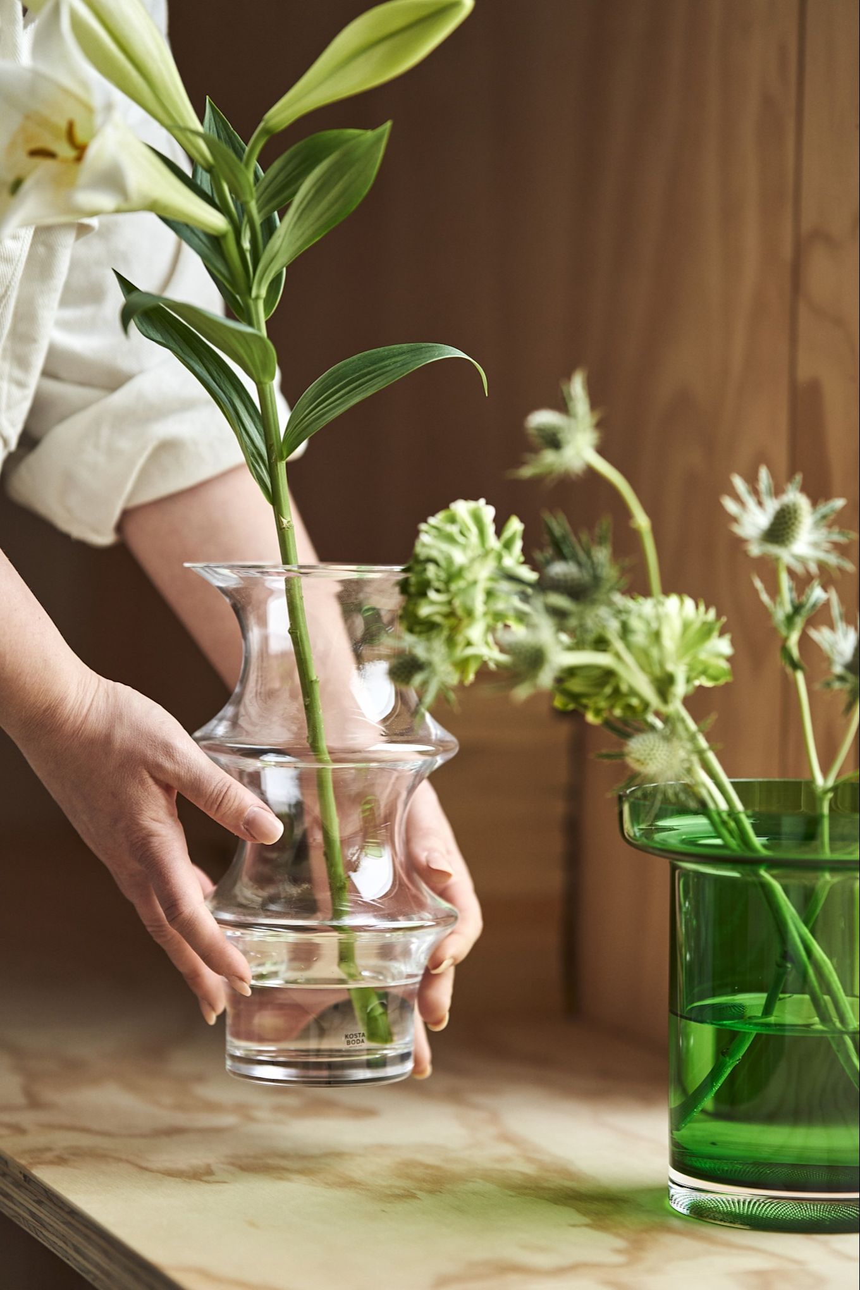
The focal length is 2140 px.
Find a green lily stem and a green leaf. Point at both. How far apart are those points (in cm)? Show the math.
Green lily stem: at (311, 707), depth: about 115.9 cm
Green leaf: at (208, 379), depth: about 115.1 cm
Difference in the image plane: about 18.5 cm
Depth difference = 115.9 - 115.1 = 0.8 cm
Straight-line distance = sqrt(difference in the image plane^2 + depth difference^2) = sqrt(18.5^2 + 0.8^2) = 18.5 cm
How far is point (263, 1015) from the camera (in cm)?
120.9
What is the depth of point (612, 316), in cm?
169.1
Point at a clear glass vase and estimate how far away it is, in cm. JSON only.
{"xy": [334, 831], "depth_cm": 117.6}
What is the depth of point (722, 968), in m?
1.108
